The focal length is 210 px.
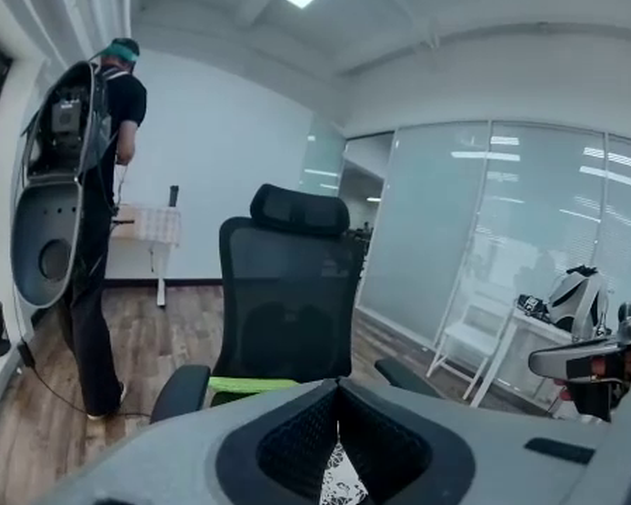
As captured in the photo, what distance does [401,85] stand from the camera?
7.613 feet

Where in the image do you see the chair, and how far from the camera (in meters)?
(284, 296), 0.692 meters

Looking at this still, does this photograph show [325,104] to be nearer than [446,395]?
No

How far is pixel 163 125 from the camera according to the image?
1.760 m

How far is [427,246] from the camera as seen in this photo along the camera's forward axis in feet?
6.642

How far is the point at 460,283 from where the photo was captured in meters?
1.720

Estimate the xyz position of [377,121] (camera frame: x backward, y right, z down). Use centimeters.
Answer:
(-261.5, 80.4, -178.5)

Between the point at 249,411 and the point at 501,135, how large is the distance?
8.189 feet

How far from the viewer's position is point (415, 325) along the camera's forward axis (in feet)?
6.720

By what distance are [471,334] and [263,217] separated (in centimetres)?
168.1

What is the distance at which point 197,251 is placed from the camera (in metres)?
2.259

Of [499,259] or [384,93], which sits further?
[384,93]

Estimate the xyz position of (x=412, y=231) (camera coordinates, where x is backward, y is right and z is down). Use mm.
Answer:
(-2175, 1042, -243)

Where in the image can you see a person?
(106,197)

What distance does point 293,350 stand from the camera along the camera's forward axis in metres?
0.664

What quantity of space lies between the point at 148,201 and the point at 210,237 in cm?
74.5

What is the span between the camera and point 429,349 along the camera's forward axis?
185.3cm

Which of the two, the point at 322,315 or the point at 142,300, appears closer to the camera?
the point at 322,315

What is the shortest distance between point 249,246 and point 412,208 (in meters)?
2.021
